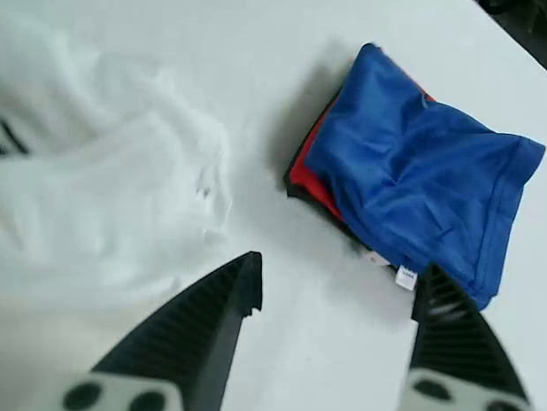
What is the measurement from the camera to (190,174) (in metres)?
0.28

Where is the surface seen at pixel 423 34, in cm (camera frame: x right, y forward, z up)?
(14.2, 37.7, 16.2)

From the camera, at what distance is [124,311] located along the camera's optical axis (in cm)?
25.3

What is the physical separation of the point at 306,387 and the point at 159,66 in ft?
0.81

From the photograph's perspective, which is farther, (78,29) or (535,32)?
(535,32)

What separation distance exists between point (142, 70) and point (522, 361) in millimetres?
392

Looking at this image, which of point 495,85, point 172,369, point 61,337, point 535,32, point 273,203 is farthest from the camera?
point 535,32

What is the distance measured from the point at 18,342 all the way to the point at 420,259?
249 millimetres

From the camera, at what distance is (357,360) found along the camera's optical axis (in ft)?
0.97

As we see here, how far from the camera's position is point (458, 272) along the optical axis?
26.0 centimetres

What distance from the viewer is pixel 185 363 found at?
8.6 centimetres

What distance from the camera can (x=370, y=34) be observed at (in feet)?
1.16

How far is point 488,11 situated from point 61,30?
5.400 ft

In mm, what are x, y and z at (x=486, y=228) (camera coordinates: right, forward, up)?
(151, 280, -17)

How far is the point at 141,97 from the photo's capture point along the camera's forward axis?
27.8 centimetres

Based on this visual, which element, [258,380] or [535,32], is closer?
[258,380]

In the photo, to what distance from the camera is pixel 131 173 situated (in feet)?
0.88

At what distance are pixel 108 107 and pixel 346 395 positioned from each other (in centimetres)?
26.0

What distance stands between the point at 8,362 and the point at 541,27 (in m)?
2.09

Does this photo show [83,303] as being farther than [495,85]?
No

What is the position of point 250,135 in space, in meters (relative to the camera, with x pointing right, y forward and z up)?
(-0.018, 0.300, 0.053)

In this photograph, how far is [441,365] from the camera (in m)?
0.08

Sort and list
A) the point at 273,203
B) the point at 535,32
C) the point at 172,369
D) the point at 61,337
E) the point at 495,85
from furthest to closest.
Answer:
the point at 535,32 > the point at 495,85 > the point at 273,203 > the point at 61,337 > the point at 172,369
